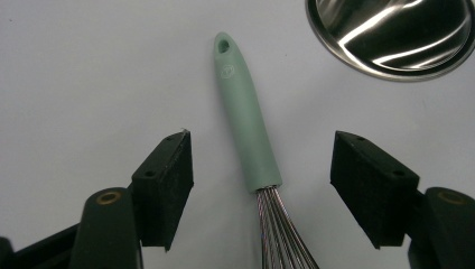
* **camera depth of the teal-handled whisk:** 5 inches
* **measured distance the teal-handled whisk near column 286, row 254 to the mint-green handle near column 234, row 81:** 4 inches
